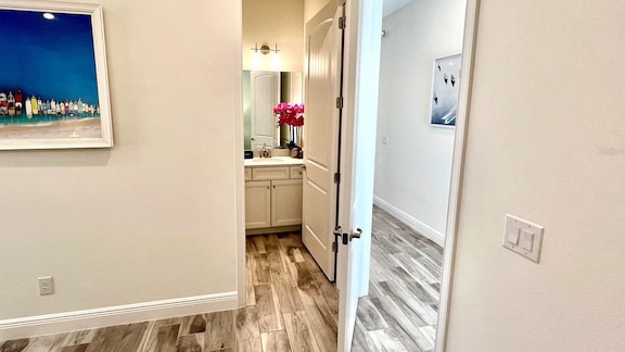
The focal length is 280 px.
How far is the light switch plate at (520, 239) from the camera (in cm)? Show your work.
Opposite edges: (506, 214), (538, 263)
Physical span ≈ 18.9 cm
Span in the image = √((538 - 506)² + (263 - 214)²) = 59 px
Distance from the camera = focal length × physical span / span in the image = 280 × 18.9 / 59 = 89.7 cm
